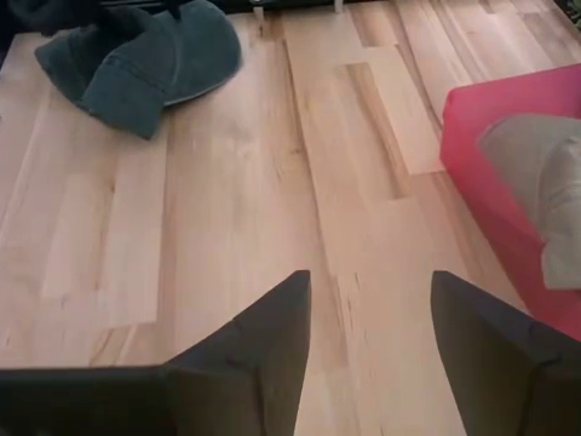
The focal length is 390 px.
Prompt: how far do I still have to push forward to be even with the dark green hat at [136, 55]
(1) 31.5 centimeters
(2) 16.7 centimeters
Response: 1

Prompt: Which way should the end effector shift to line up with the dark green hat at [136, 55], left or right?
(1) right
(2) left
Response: 2

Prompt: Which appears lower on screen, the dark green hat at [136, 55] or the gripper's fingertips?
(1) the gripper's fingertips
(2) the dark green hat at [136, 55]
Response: 1

